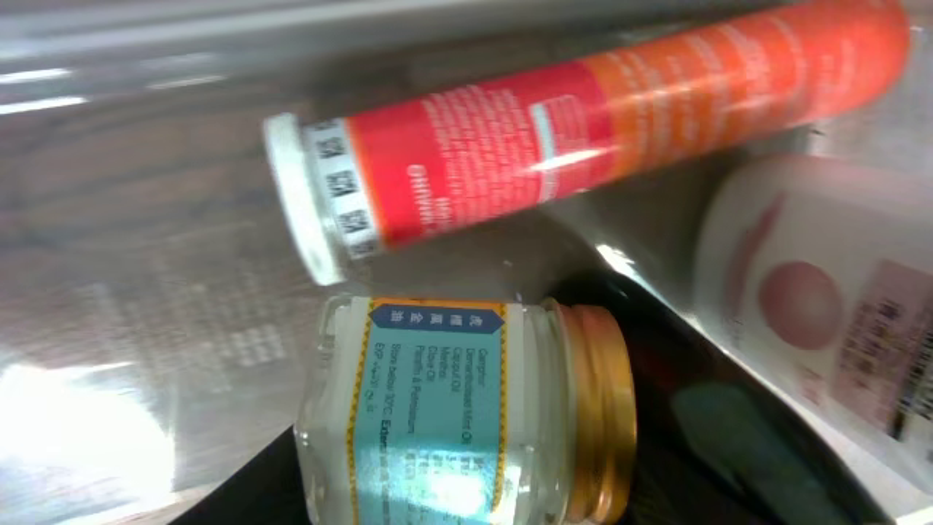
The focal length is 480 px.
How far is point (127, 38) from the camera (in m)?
0.098
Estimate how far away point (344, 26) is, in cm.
10.6
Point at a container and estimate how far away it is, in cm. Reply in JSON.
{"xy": [400, 172], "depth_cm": 9.2}
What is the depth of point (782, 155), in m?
0.130
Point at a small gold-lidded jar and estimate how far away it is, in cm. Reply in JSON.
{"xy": [464, 428], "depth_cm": 6.4}
